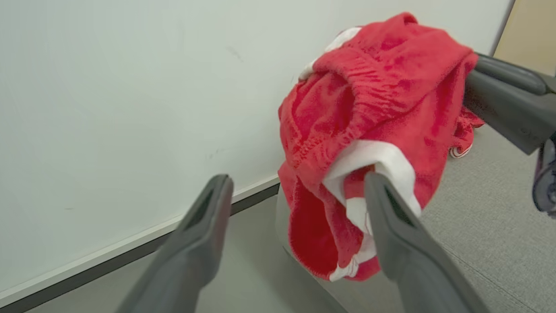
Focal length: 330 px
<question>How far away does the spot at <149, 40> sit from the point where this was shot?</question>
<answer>22.5 inches</answer>
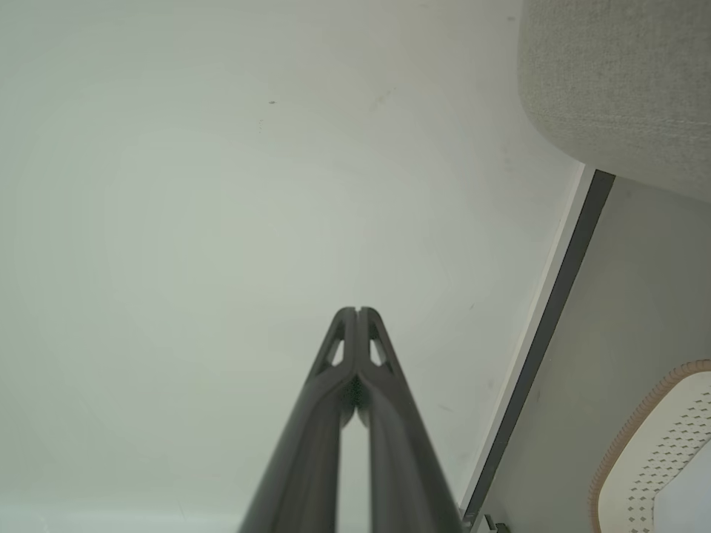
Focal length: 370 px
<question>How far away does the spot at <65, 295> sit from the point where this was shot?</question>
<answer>26.7 inches</answer>
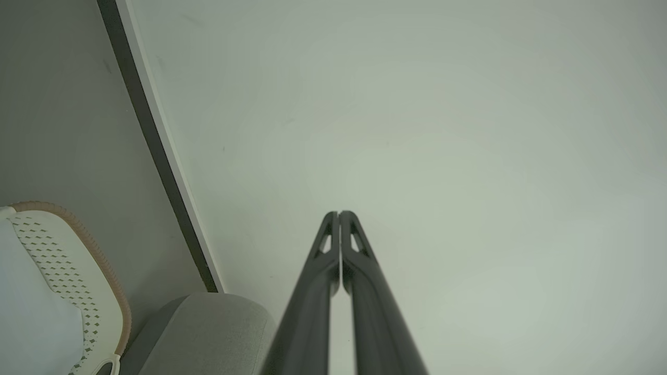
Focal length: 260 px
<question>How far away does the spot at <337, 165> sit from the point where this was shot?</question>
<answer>26.7 inches</answer>
